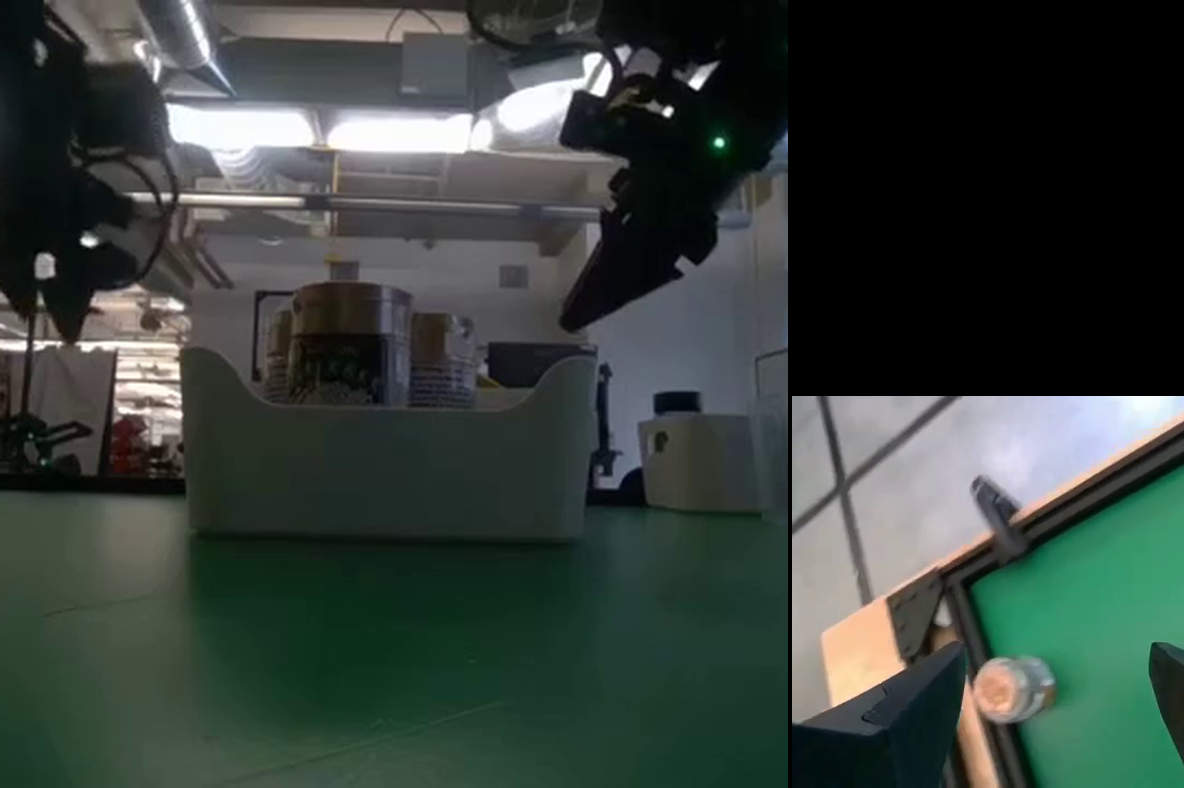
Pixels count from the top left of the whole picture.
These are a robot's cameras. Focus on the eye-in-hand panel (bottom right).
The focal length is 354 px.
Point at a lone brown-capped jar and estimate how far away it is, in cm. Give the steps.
Location: (1011, 688)
Edge pixels: (1014, 656), (1014, 722)
Apparent size = 722 - 656 = 66 px
Physical size ~ 4.1 cm
Distance from the camera = focal length * physical size / apparent size = 354 * 4.1 / 66 = 22.0 cm
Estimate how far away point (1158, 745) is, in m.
0.219
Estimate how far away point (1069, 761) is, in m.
0.241
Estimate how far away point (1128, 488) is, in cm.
24.4
